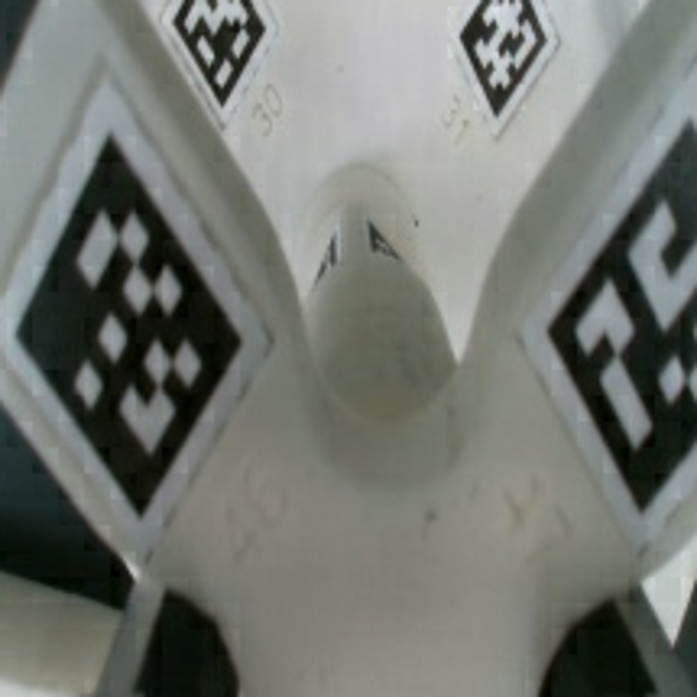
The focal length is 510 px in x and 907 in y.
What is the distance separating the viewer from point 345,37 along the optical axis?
0.530 feet

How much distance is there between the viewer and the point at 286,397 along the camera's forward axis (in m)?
0.06

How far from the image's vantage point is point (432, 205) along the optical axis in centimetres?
17.5

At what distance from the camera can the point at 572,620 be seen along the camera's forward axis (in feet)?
0.23

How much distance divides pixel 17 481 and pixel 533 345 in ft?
0.64

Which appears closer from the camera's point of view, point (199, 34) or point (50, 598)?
point (199, 34)

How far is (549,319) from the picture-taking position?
60 mm

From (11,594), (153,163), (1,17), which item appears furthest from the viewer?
(11,594)

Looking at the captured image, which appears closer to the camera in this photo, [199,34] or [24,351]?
[24,351]

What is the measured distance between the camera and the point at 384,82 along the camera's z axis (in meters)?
0.17

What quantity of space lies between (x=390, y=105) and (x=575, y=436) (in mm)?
116

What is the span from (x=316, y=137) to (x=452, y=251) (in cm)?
5.2

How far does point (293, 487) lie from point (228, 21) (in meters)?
0.12

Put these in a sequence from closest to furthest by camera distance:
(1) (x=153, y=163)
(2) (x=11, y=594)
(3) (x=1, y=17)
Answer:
(1) (x=153, y=163), (3) (x=1, y=17), (2) (x=11, y=594)

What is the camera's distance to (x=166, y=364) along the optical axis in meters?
0.06

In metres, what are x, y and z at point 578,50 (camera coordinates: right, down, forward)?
(0.074, -0.054, 0.165)

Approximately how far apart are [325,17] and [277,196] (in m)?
0.04

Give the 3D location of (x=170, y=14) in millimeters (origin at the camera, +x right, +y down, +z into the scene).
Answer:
(-55, -58, 157)

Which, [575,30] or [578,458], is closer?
[578,458]

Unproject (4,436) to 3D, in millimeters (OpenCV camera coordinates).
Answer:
(-125, 18, 187)

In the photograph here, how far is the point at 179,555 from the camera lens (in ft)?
0.23

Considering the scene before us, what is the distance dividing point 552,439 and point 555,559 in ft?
0.04

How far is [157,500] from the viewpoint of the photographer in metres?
0.07
